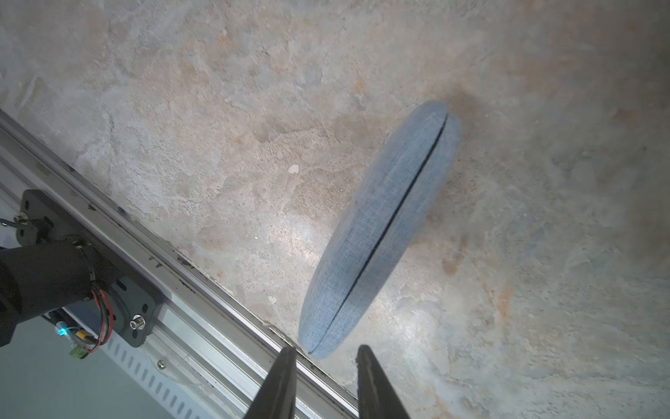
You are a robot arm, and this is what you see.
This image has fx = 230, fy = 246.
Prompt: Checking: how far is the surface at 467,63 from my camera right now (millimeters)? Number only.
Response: 155

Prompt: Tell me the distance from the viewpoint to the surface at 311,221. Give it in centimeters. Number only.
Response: 19.8

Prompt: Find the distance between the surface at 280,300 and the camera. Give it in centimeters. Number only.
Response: 21.6

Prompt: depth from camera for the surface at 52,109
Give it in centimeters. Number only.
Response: 25.7

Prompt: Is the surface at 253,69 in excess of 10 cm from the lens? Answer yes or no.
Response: Yes

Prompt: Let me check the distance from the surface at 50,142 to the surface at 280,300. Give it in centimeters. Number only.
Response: 31.3

